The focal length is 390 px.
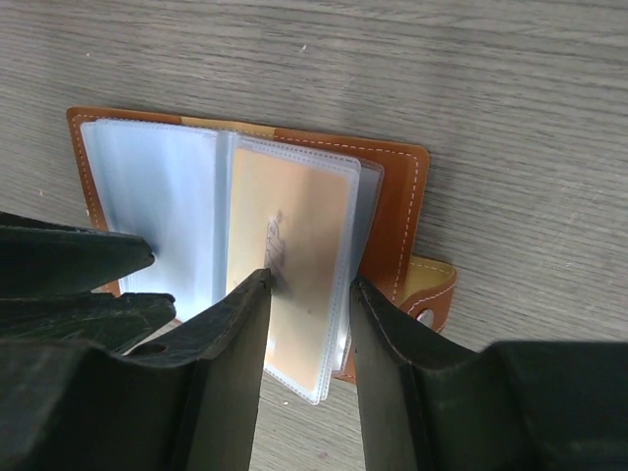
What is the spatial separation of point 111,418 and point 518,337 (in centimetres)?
14.0

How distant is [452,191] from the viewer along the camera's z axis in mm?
134

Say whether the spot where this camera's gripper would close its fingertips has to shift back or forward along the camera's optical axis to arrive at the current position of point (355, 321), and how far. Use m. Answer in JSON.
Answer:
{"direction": "back", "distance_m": 0.025}

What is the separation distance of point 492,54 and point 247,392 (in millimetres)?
124

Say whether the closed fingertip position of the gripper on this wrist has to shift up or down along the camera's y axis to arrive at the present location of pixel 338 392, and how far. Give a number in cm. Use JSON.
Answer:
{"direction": "down", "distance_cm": 5.5}

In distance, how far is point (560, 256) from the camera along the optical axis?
0.128m

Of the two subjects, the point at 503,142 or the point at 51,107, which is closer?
the point at 503,142

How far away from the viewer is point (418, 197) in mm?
136

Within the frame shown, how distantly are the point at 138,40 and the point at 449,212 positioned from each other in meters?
0.146

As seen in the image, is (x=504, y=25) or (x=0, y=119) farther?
(x=0, y=119)

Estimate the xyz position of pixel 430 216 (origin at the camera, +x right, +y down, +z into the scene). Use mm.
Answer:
(42, -7, 140)

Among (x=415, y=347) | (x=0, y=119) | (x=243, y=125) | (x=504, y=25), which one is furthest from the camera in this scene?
(x=0, y=119)

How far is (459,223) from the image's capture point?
0.448ft

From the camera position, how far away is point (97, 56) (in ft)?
0.562

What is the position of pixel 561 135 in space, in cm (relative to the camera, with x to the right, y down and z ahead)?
(7.6, -3.1, 11.8)

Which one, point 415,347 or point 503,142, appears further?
point 503,142

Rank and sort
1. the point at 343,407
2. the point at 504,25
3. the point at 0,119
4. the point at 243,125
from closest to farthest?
the point at 504,25 → the point at 243,125 → the point at 343,407 → the point at 0,119

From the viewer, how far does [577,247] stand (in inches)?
4.94

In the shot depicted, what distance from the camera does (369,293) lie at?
11.8 cm

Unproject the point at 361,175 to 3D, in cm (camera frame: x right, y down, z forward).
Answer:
(1.5, -1.9, 12.4)

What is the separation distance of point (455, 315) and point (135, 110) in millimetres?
162

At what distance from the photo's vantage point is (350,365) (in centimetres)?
16.1

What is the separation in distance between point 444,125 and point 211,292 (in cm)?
11.9

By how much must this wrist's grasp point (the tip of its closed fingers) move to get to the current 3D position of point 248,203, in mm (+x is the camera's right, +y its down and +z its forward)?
(-23, -30, 1)

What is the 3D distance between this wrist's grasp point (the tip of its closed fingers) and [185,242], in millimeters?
61

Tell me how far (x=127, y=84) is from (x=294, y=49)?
3.24 inches

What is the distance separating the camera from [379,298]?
0.375 ft
